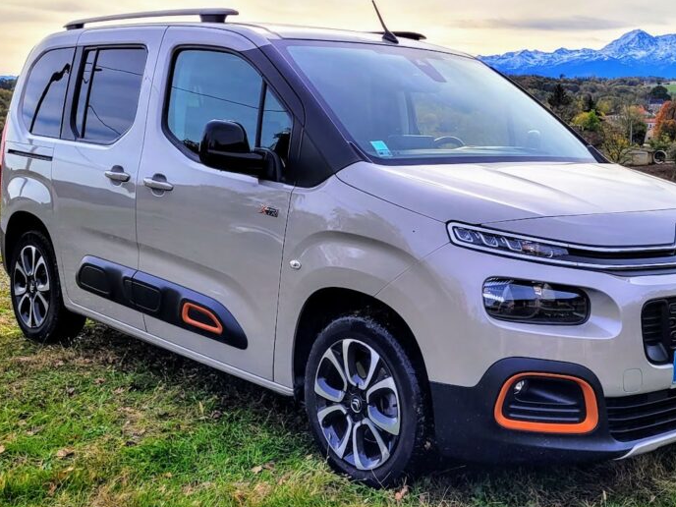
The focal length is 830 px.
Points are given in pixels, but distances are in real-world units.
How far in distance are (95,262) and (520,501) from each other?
286cm

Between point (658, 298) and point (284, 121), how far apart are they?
5.97ft

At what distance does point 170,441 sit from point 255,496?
81 cm

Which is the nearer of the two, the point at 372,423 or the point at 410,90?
the point at 372,423

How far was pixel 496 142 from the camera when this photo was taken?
13.7ft

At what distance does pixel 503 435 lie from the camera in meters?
3.03

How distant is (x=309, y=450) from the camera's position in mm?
3916

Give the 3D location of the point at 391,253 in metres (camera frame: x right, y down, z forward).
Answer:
(0.21, 0.00, 3.21)

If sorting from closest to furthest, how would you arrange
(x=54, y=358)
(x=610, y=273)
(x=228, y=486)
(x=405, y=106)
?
(x=610, y=273), (x=228, y=486), (x=405, y=106), (x=54, y=358)

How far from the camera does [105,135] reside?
4912 millimetres

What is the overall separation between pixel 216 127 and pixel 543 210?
150 centimetres

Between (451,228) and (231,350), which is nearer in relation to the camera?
(451,228)

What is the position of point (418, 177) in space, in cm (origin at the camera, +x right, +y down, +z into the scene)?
(33, -31, 338)

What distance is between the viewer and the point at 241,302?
3.95 meters

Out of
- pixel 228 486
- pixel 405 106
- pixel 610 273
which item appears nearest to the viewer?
pixel 610 273

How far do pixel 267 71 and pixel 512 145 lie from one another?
129 centimetres

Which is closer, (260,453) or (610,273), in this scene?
(610,273)

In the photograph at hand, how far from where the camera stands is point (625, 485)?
3.51 meters

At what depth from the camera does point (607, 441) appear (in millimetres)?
3003

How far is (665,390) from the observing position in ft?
10.0

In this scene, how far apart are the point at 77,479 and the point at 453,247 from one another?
1.89 meters

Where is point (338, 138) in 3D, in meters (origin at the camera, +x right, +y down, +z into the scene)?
(0.00, -0.50, 3.58)

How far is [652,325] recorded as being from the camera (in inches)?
118
